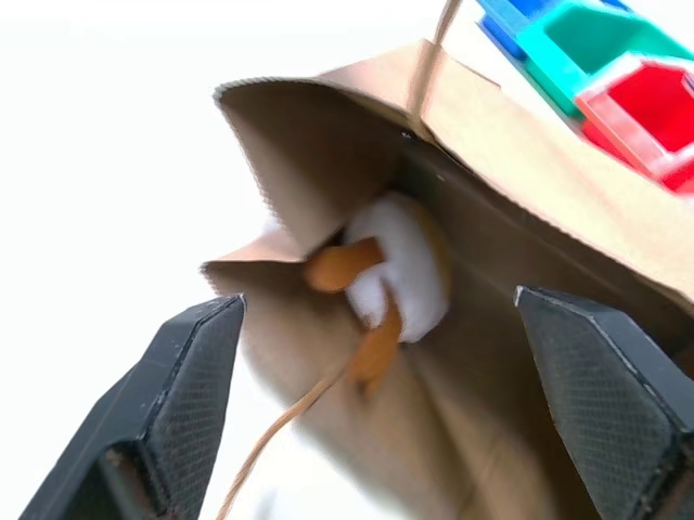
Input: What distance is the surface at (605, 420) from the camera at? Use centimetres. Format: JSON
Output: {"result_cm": 7}
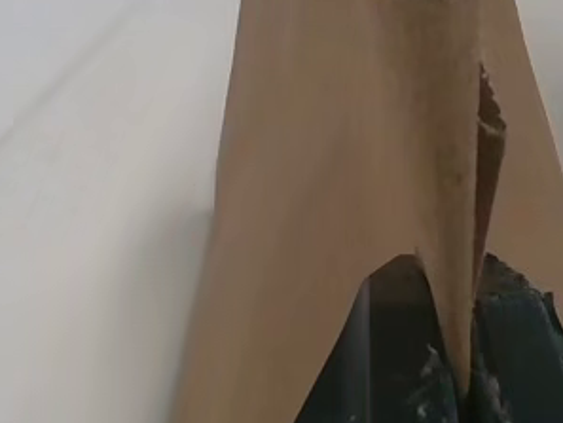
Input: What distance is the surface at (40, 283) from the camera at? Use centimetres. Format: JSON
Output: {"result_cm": 26}
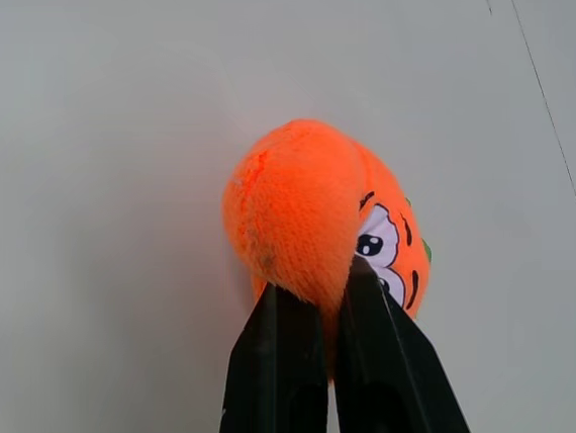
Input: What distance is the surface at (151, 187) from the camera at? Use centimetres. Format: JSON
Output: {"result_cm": 12}
